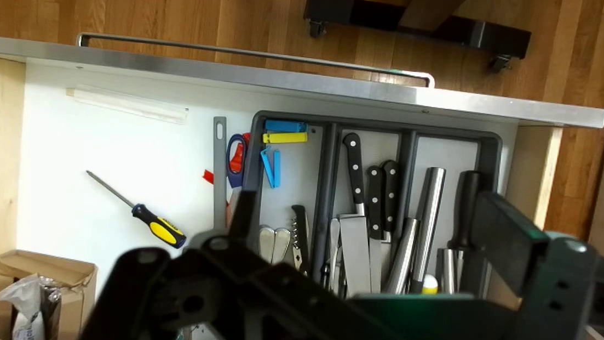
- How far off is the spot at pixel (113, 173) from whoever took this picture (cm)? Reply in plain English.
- The spot at pixel (113, 173) has a depth from the camera of 64.3 cm.
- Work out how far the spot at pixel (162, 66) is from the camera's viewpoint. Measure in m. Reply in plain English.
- The spot at pixel (162, 66) sits 0.461 m from the camera.
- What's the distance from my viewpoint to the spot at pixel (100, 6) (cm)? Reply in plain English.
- The camera is separated from the spot at pixel (100, 6) by 134.2 cm.
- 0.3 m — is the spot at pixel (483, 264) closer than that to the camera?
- no
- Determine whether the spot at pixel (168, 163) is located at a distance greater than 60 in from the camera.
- no
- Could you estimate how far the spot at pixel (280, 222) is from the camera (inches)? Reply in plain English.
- Seen from the camera, the spot at pixel (280, 222) lies at a depth of 24.0 in.
